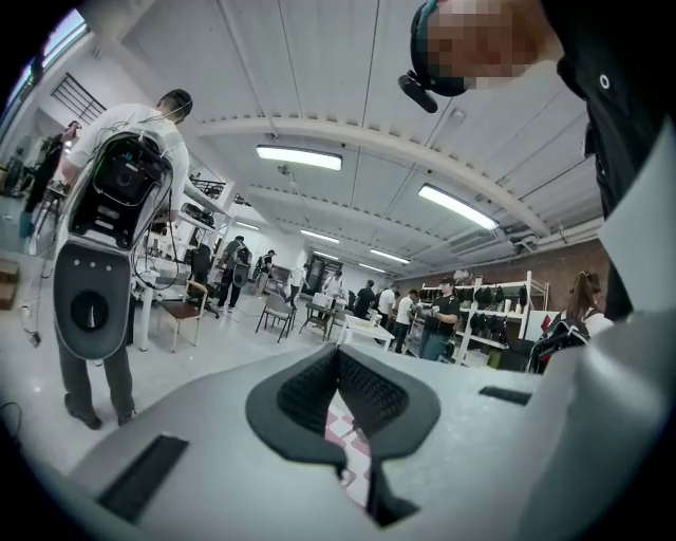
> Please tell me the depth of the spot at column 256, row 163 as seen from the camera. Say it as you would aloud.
two hundred forty-eight centimetres
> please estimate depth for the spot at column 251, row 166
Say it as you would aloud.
two hundred sixty centimetres
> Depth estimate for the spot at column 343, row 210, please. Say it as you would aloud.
three hundred forty-two centimetres
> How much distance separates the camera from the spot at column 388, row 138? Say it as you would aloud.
one hundred thirty-nine centimetres
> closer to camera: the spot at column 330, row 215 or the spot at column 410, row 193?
the spot at column 410, row 193
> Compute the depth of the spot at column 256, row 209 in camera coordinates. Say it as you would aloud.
four hundred three centimetres
